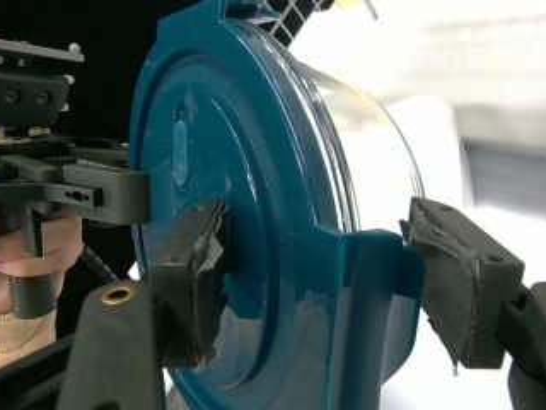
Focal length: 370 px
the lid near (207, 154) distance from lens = 0.11 m
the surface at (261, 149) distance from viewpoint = 0.08 m
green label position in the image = Not in the image
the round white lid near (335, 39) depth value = Not in this picture
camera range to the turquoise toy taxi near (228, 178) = Not in view
